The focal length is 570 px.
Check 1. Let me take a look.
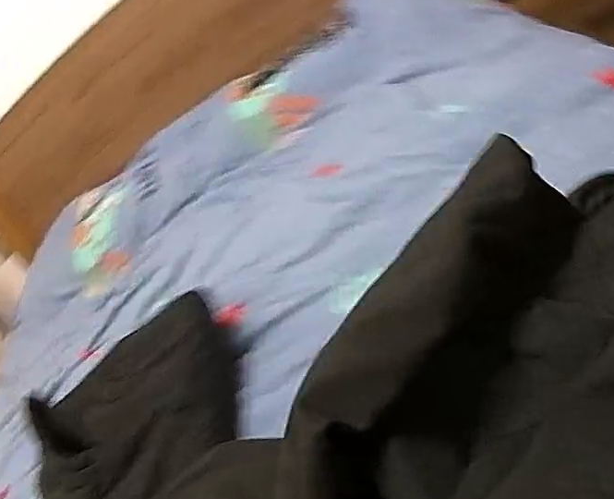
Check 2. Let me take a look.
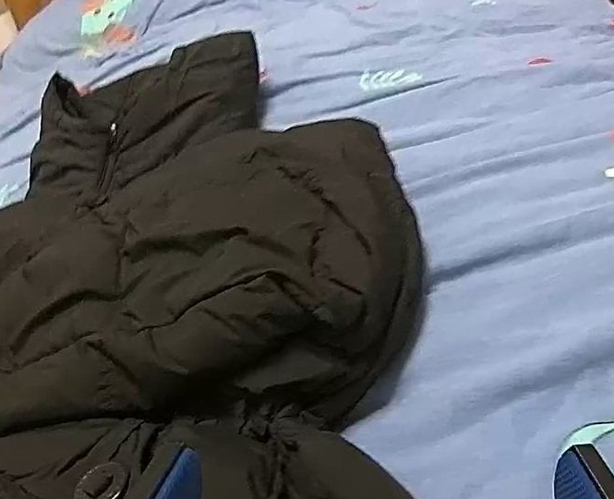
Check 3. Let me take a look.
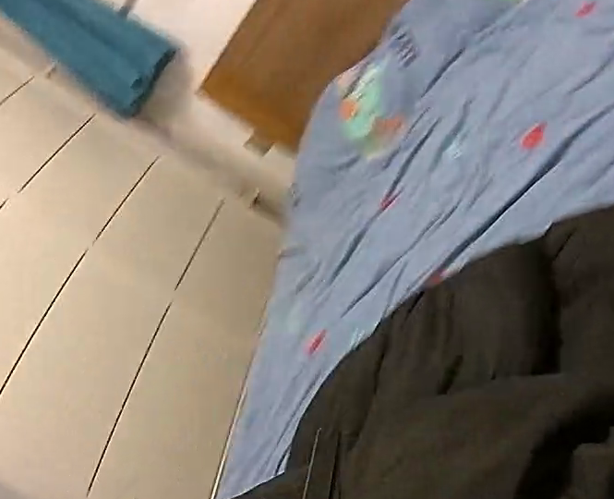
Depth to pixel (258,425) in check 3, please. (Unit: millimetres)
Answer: 1045 mm
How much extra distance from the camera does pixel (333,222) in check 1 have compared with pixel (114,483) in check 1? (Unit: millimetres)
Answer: 247 mm
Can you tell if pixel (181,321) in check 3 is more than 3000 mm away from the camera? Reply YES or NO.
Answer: NO
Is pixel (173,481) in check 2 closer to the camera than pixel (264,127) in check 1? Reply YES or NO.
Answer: YES
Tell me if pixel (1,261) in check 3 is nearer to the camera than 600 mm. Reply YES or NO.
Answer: NO
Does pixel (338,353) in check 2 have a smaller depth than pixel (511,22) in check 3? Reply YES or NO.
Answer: YES
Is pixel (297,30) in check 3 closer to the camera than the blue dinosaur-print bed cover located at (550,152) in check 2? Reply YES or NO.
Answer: NO
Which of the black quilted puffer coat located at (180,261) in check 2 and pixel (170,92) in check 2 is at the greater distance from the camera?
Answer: Pixel (170,92) in check 2
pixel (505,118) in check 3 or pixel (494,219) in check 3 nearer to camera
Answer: Pixel (494,219) in check 3
